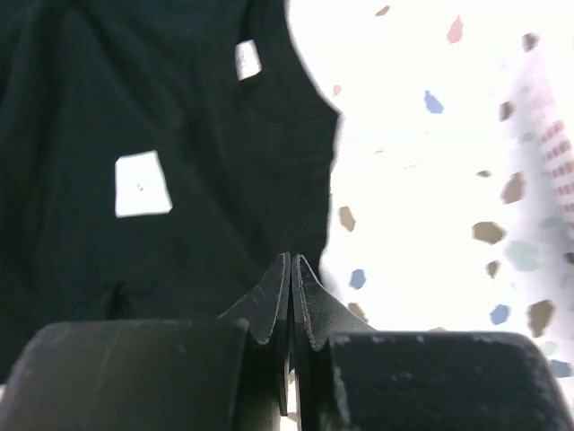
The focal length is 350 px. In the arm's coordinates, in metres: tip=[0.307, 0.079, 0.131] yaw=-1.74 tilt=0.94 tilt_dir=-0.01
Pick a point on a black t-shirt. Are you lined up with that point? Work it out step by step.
Black t-shirt: pixel (179, 90)
Where the gripper would land if lowered vertically: (327, 252)
Offset right in the image ≈ -0.118 m
Offset up in the image ≈ 0.131 m
Image right, in the arm's axes = (cos(yaw), sin(yaw)) = (cos(-1.74), sin(-1.74)) = (-0.168, -0.986)
Image up, in the arm's axes = (-sin(yaw), cos(yaw)) = (0.986, -0.168)
Move = offset right * image right + offset up * image up = -0.118 * (-0.168, -0.986) + 0.131 * (0.986, -0.168) = (0.149, 0.094) m
New position = tip + move = (0.307, 0.079) + (0.149, 0.094) = (0.456, 0.173) m
Length of the move = sqrt(0.149^2 + 0.094^2) = 0.176 m
Lined up (within 0.02 m)? 0.176 >= 0.02, so no
